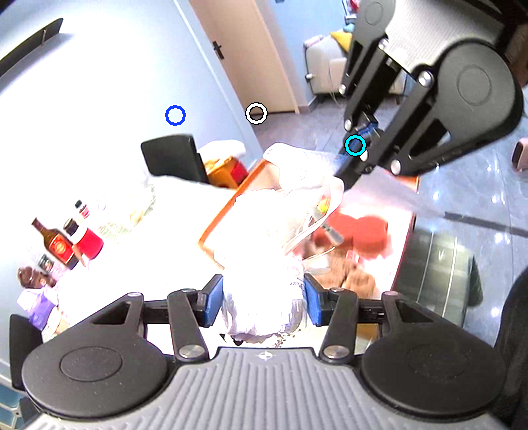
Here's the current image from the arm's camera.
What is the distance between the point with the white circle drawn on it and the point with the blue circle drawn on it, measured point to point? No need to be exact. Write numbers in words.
one hundred eighty-seven centimetres
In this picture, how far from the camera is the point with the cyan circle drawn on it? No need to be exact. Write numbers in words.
fourteen centimetres
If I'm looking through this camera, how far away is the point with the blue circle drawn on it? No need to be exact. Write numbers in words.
one hundred eighteen centimetres
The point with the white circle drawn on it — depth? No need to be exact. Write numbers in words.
two hundred eighty-six centimetres
